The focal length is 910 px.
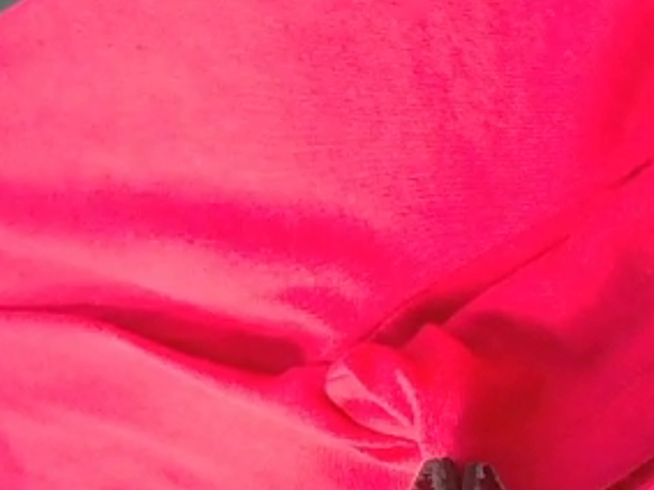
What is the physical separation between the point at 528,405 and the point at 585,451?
0.56 inches

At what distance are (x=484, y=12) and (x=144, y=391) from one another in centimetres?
15.6

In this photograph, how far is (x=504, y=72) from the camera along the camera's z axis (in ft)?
0.521

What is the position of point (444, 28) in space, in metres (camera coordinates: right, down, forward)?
(0.021, -0.038, 0.165)

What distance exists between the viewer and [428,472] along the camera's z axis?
134 mm

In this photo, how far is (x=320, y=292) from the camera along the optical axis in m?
0.204

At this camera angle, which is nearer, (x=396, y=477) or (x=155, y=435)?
(x=396, y=477)

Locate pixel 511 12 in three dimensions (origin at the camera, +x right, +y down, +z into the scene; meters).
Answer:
(0.031, -0.039, 0.155)

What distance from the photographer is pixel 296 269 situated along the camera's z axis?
0.682 ft

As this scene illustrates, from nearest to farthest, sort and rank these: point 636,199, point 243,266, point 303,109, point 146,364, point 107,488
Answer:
1. point 636,199
2. point 303,109
3. point 243,266
4. point 146,364
5. point 107,488

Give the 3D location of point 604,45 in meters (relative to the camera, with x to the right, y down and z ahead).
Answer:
(0.044, -0.032, 0.143)

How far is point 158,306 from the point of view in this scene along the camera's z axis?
0.827ft

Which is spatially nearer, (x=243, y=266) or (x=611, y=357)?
(x=611, y=357)

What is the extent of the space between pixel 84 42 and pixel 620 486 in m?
0.170

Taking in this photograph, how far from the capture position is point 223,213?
0.223 m

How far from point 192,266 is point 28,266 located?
3.20 inches

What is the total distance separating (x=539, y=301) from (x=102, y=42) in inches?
5.24

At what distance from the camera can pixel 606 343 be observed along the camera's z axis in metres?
0.152

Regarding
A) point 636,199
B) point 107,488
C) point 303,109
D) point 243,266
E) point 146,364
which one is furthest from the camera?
point 107,488

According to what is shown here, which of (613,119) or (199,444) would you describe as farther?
(199,444)

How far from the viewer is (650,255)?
0.143 metres

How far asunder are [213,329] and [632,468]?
12.3cm

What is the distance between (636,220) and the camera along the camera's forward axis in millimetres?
144
